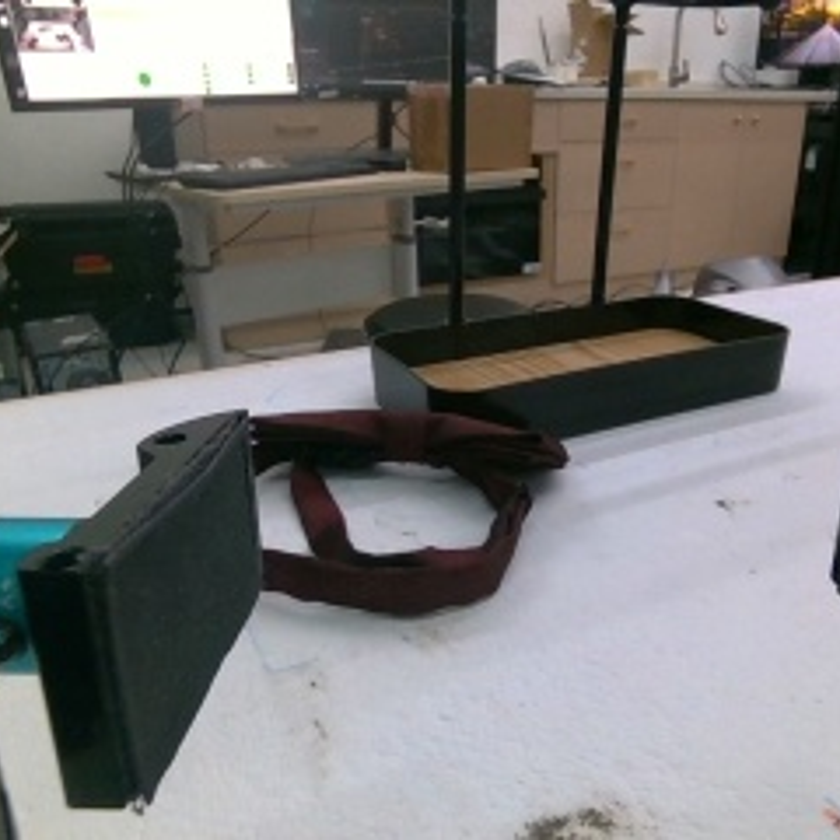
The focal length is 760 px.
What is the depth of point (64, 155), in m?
2.654
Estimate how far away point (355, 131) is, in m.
2.498
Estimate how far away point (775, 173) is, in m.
3.009
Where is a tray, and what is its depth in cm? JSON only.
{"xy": [547, 379], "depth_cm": 31.8}
